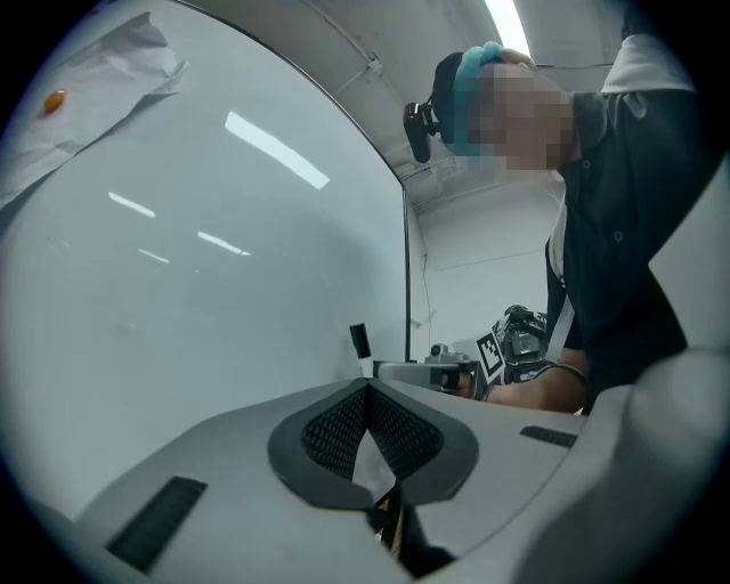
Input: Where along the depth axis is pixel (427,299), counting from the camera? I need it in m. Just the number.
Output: 1.95
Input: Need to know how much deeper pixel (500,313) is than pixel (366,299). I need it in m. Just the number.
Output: 1.19
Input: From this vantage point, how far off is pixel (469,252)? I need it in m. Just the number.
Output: 1.84
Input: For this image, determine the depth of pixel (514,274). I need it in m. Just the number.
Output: 1.49
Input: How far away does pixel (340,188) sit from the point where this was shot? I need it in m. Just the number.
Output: 0.28
